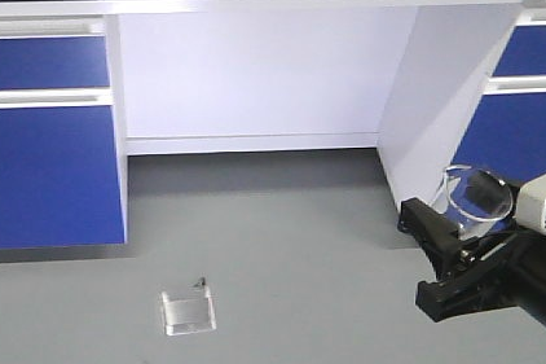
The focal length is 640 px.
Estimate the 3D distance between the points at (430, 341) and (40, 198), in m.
0.92
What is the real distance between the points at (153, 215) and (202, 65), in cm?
40.6
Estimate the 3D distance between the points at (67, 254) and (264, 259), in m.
0.49
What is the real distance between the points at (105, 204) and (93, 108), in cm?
26.9
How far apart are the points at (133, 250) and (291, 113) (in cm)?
54.4
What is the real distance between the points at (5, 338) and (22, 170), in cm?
41.0
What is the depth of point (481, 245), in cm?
41.0
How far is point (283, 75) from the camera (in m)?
1.57
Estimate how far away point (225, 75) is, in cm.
155.9
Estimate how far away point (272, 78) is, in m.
1.57
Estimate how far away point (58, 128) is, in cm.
120.6
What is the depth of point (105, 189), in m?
1.34
